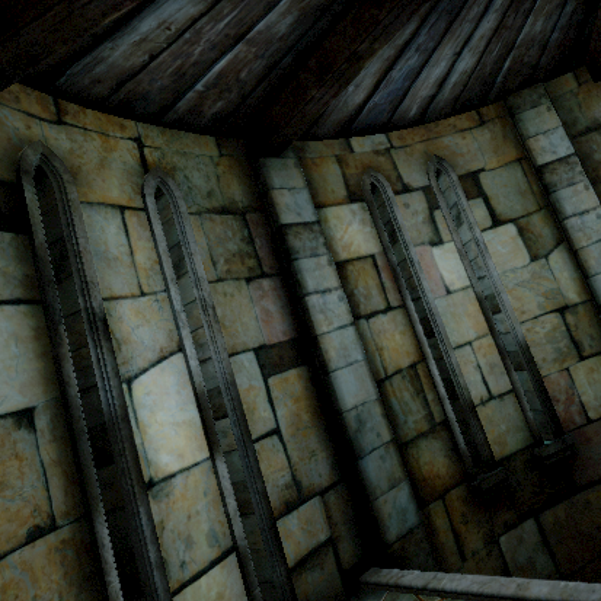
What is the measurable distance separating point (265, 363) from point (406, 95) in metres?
3.14

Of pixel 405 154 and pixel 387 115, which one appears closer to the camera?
pixel 387 115

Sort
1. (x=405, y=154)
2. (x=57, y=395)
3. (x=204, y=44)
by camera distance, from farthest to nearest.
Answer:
1. (x=405, y=154)
2. (x=204, y=44)
3. (x=57, y=395)

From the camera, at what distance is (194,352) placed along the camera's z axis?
3603 mm

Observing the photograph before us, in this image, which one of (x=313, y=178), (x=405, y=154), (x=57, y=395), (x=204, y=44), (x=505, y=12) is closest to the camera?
(x=57, y=395)

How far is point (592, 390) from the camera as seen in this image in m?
5.06

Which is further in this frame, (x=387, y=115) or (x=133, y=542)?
(x=387, y=115)

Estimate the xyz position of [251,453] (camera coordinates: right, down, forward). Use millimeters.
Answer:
(-341, 1112, 3683)

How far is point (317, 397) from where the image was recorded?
14.1 ft

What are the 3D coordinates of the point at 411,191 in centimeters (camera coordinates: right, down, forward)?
(134, -133, 539)

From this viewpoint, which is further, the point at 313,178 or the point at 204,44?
the point at 313,178

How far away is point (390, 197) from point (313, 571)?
3680 millimetres

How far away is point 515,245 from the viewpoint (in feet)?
17.4

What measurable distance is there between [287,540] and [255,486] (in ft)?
1.59

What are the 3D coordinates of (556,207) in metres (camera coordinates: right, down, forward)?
(3.11, -1.13, 5.22)

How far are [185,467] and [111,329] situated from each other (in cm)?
103

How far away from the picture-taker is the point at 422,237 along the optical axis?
5283 millimetres

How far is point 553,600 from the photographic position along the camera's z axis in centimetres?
275

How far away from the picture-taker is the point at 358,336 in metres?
4.57

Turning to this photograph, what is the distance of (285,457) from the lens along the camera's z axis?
12.9 feet

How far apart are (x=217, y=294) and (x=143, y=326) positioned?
0.73 m

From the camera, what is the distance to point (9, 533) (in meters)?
2.38

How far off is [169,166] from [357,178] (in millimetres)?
2152
